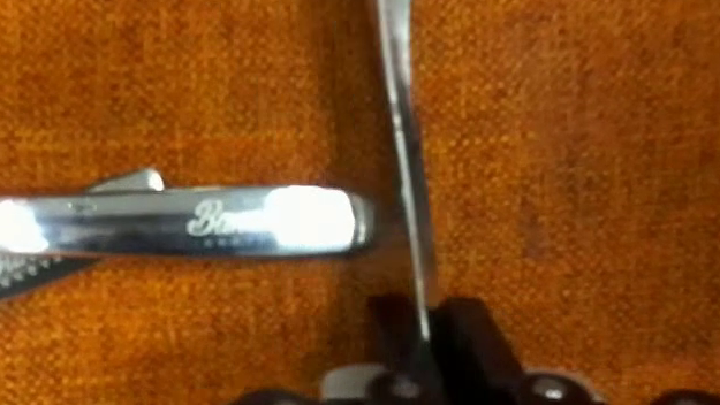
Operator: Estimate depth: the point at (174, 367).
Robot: 160mm
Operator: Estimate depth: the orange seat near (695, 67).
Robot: 180mm
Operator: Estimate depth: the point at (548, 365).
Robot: 169mm
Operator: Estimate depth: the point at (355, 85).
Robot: 173mm
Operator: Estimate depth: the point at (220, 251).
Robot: 159mm
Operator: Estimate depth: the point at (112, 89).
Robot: 166mm
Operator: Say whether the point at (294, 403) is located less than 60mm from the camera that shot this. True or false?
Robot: false
